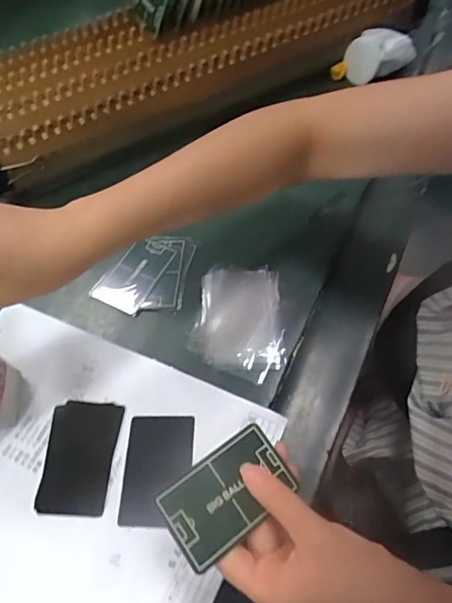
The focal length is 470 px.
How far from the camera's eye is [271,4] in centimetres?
57.9

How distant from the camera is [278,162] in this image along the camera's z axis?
0.375m

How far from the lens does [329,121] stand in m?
0.369

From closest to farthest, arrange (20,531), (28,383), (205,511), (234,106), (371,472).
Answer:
1. (205,511)
2. (20,531)
3. (28,383)
4. (371,472)
5. (234,106)

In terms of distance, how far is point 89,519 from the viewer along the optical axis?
0.359m

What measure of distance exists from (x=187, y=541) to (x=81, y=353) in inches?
8.17

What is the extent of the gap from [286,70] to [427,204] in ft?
0.804

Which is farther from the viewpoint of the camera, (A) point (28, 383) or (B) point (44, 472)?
(A) point (28, 383)

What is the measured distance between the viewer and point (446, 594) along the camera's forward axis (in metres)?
0.304

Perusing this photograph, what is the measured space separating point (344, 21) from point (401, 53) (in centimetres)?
8.2

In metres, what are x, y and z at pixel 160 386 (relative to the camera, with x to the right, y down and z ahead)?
(-0.057, 0.074, 0.408)

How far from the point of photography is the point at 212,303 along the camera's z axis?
446mm

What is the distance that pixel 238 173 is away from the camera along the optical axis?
0.370 metres

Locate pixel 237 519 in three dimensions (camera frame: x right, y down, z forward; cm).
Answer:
(0.7, 13.7, 29.5)

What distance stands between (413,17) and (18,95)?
1.658ft

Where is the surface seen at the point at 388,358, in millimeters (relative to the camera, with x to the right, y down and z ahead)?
(189, 66, 543)

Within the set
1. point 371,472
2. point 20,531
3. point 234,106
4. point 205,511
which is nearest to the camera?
point 205,511

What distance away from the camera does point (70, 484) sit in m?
0.375

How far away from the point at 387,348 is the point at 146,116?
0.387m

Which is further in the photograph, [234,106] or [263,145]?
[234,106]

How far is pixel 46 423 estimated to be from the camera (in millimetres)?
401

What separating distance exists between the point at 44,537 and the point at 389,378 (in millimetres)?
380
